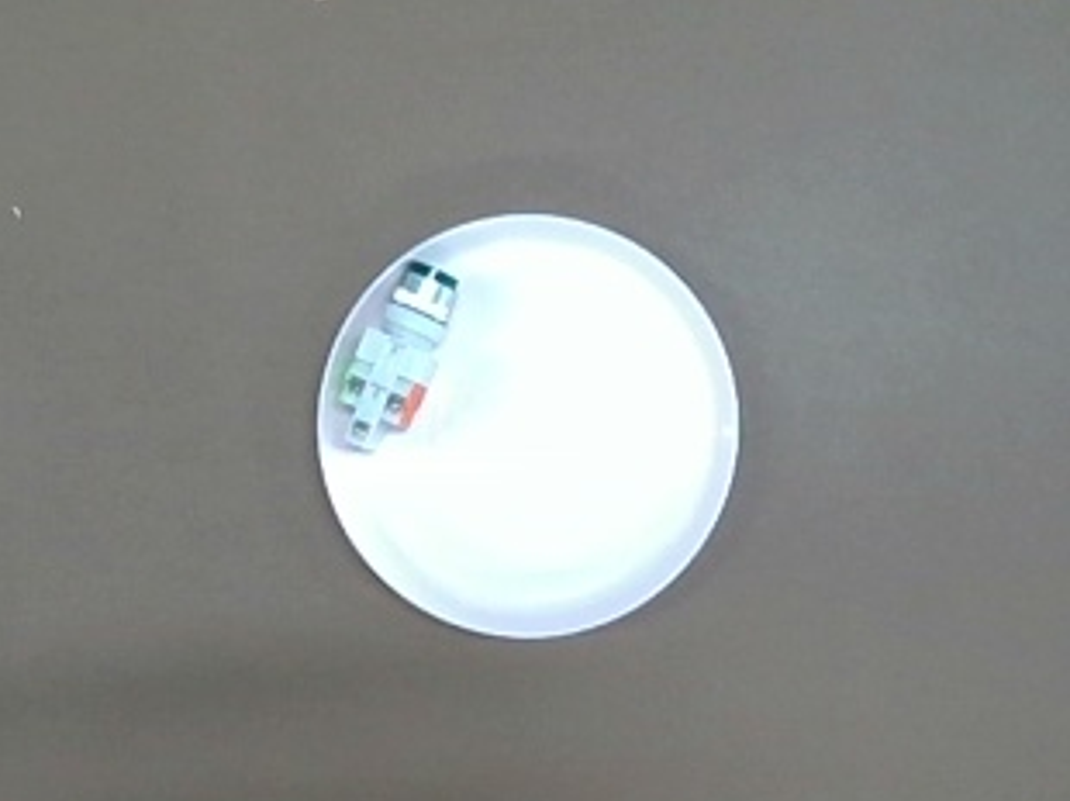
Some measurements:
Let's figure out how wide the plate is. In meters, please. I'd estimate 0.183 meters.
